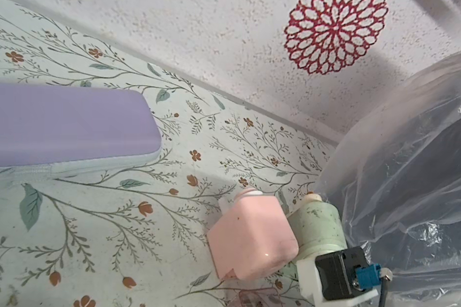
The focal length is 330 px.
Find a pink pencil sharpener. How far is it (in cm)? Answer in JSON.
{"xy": [253, 243], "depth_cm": 30.0}
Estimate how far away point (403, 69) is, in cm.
60.8
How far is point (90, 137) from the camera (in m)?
0.287
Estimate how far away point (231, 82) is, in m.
0.560
